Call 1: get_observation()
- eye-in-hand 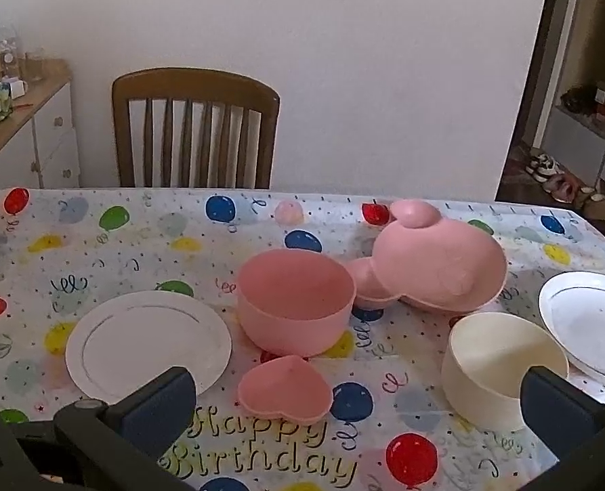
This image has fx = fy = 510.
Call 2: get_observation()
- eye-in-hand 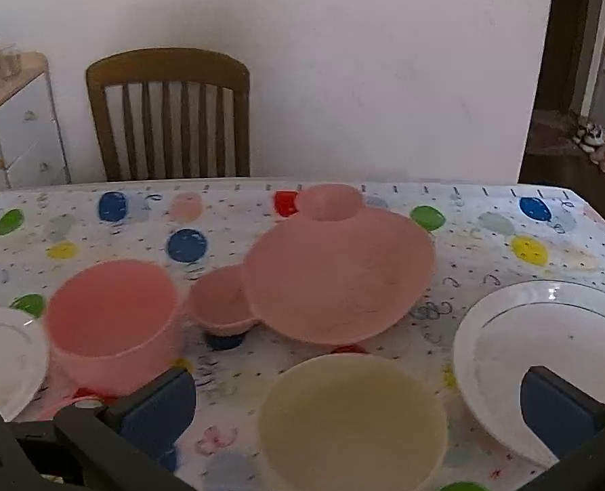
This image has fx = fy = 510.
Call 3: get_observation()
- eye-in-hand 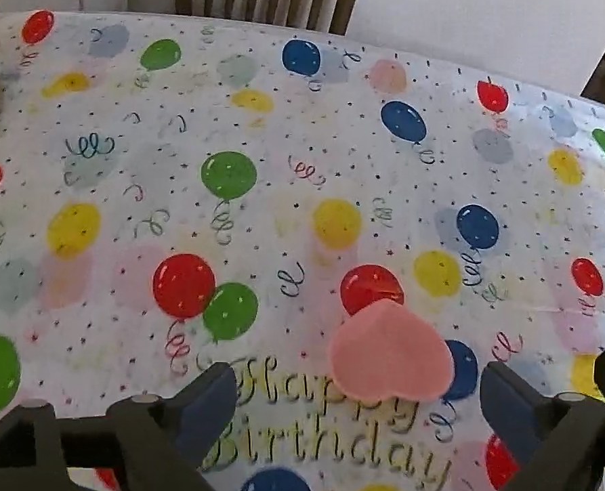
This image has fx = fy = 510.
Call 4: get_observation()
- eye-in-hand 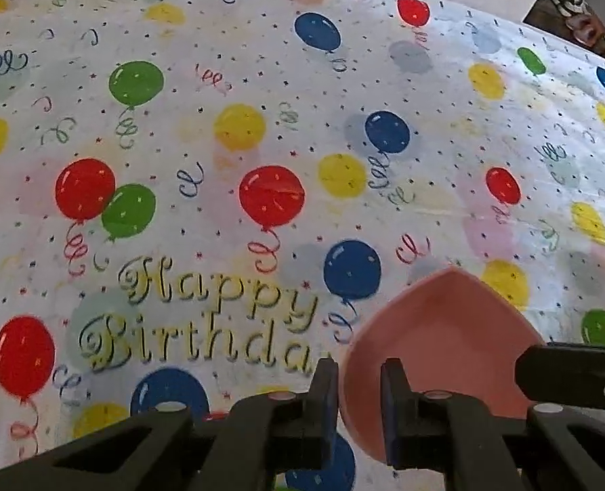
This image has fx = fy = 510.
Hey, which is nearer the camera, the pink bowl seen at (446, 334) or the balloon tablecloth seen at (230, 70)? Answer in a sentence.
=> Checking the pink bowl seen at (446, 334) against the balloon tablecloth seen at (230, 70), the one with less depth is the pink bowl.
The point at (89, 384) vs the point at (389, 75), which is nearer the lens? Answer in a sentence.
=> Of the point at (89, 384) and the point at (389, 75), the camera is closer to the point at (89, 384).
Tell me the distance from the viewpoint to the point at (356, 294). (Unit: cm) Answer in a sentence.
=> The distance between the camera and the point at (356, 294) comes out to 31.9 cm.
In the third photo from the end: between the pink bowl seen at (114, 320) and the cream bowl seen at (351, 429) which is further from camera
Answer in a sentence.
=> Checking the pink bowl seen at (114, 320) against the cream bowl seen at (351, 429), the farther from the camera turns out to be the pink bowl.
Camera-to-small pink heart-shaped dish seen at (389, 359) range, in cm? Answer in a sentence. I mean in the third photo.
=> Looking through the camera, the small pink heart-shaped dish seen at (389, 359) is about 29.7 cm away.
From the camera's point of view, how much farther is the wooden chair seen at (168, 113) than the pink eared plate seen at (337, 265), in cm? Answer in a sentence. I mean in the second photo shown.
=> The additional distance from the camera to the wooden chair seen at (168, 113), beyond the pink eared plate seen at (337, 265), is 72.2 cm.
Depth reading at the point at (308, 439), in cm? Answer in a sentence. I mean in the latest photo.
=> The scene depth at the point at (308, 439) is 10.0 cm.
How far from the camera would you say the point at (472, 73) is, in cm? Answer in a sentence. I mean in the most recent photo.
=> The range from the camera to the point at (472, 73) is 48.1 cm.
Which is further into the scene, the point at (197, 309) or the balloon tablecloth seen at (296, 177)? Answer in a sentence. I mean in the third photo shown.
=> Comparing the balloon tablecloth seen at (296, 177) and the point at (197, 309), the more distant object is the balloon tablecloth seen at (296, 177).
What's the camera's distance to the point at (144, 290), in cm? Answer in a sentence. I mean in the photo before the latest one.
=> Judging by eye, the point at (144, 290) is 32.1 cm from the camera.
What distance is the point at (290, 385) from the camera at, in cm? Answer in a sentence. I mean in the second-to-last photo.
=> The point at (290, 385) lies at roughly 29.8 cm from the camera.
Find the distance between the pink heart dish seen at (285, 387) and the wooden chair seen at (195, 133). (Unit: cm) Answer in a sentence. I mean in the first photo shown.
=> Going straight from the pink heart dish seen at (285, 387) to the wooden chair seen at (195, 133) covers 104.7 cm.
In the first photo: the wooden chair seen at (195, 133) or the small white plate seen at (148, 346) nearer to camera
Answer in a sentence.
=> Between the wooden chair seen at (195, 133) and the small white plate seen at (148, 346), the one that comes first in depth is the small white plate.
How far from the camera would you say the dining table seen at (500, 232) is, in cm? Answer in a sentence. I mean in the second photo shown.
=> Along the camera's viewing axis, the dining table seen at (500, 232) is 53.4 cm out.
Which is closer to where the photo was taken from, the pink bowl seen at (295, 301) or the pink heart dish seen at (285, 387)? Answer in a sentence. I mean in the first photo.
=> Comparing the pink bowl seen at (295, 301) with the pink heart dish seen at (285, 387), the nearer to the camera is the pink heart dish.
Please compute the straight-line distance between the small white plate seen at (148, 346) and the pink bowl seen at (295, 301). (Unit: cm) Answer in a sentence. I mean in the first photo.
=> The estimated distance from the pink bowl seen at (295, 301) to the small white plate seen at (148, 346) is 15.0 cm.
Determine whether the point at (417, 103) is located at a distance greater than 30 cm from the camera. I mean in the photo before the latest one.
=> yep
